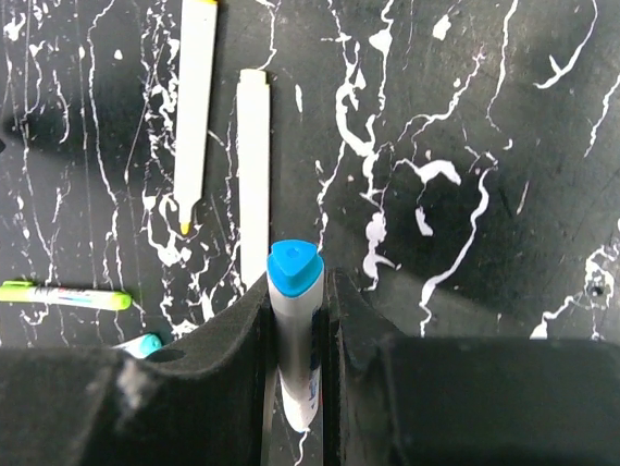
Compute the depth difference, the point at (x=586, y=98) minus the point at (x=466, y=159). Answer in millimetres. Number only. -22
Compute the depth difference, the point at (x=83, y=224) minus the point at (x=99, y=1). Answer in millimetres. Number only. 62
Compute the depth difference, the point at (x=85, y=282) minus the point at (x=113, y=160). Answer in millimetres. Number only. 51
